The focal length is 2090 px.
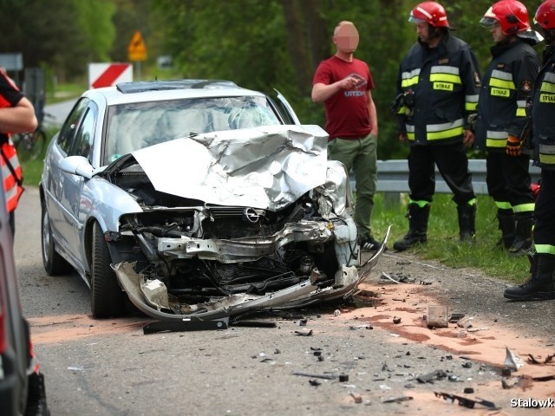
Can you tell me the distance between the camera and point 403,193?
2679cm

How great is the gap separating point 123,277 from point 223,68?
40.4m

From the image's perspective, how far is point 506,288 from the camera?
15822 millimetres

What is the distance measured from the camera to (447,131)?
19495 mm

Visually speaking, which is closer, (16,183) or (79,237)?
(16,183)

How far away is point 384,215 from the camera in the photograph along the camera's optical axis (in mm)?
24715

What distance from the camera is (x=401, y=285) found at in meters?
16.5

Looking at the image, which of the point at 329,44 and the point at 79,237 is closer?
the point at 79,237

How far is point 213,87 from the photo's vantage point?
17.5 metres

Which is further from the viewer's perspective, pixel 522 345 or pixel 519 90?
pixel 519 90

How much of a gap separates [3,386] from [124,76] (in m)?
27.6

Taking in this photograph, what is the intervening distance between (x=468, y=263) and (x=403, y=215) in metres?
6.51

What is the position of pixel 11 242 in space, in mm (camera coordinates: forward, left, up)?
(7910, 1006, -130)

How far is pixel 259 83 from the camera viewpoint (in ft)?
171

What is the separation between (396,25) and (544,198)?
2831 centimetres

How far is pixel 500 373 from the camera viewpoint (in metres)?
10.8

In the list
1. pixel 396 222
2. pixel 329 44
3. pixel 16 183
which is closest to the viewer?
pixel 16 183

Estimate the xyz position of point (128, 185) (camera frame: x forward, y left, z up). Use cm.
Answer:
(1502, 107, 17)

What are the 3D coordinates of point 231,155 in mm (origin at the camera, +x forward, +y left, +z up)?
(15118, 336, 380)

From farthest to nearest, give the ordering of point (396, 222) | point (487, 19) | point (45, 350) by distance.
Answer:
1. point (396, 222)
2. point (487, 19)
3. point (45, 350)

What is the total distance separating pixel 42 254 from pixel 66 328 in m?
5.43

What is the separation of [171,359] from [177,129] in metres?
4.82

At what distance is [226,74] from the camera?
177 feet
